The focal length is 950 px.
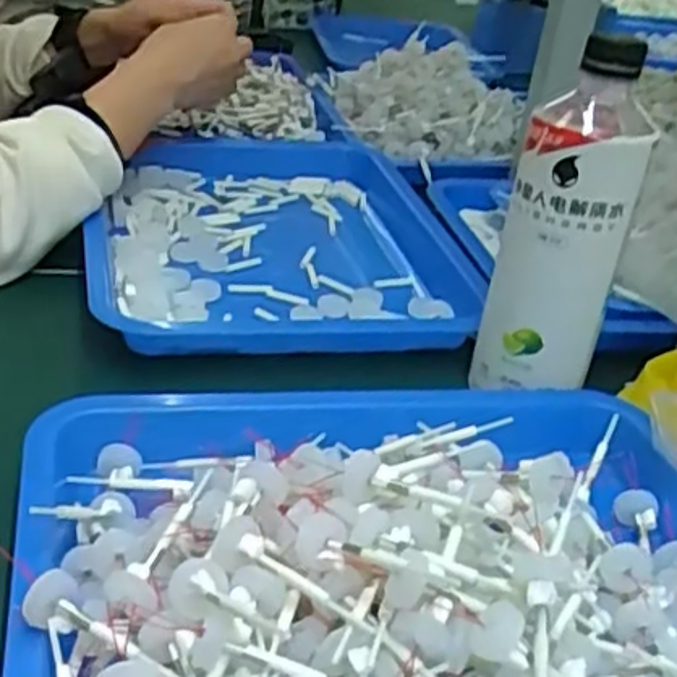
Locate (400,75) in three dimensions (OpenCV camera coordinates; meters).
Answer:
(0.063, -0.267, 0.968)

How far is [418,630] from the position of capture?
13.03 inches

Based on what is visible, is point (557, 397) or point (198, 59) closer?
point (557, 397)

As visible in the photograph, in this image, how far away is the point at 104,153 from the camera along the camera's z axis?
2.183 feet

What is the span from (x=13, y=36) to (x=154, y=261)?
43.4cm

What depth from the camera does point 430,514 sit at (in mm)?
372

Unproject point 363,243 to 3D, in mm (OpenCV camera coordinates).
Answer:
(20, -76, 763)

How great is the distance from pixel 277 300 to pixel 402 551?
12.90 inches

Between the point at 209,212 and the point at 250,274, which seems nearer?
the point at 250,274

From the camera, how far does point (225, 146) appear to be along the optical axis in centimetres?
86.0

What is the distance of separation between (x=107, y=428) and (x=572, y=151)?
27.2 cm

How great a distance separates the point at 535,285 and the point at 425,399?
0.289ft

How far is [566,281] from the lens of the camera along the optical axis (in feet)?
1.723

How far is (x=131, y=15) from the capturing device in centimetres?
86.6

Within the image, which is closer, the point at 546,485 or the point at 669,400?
the point at 546,485

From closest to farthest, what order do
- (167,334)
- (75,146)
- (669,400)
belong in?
(669,400)
(167,334)
(75,146)

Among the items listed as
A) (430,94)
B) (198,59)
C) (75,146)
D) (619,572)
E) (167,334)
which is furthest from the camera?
(430,94)

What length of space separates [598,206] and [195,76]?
0.379 metres

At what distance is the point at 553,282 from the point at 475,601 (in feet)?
0.779

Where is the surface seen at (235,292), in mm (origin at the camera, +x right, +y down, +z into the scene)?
(-71, -32, 655)

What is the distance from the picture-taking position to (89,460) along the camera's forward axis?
459 millimetres

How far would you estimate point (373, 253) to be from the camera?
2.474ft

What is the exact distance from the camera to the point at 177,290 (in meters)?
0.632
